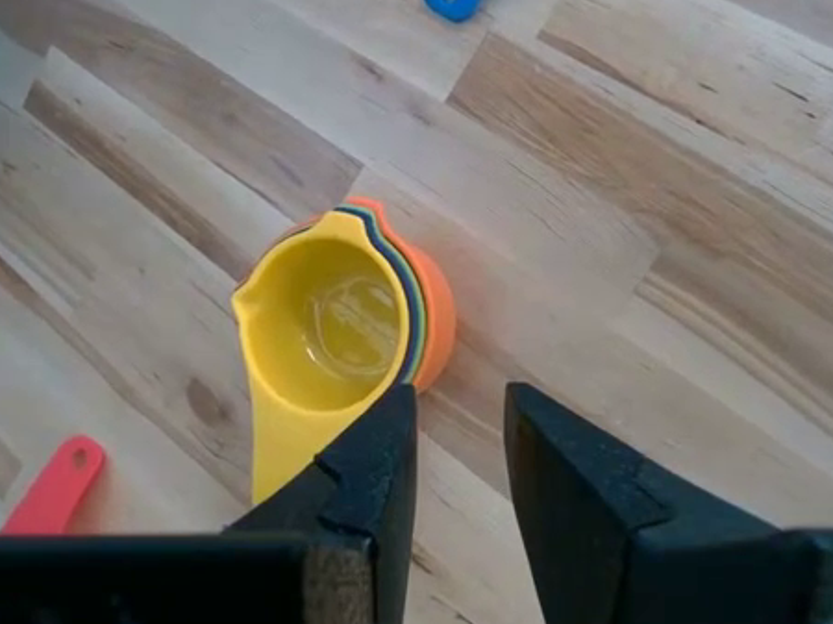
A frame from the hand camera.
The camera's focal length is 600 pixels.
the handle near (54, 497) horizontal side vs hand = left
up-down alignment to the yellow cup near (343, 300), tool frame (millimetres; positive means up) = -38
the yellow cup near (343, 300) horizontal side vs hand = left
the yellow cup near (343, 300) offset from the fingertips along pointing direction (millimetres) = 162
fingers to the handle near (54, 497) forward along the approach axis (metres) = 0.18
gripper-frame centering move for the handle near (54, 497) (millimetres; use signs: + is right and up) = [-213, -166]
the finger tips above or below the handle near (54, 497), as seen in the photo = above
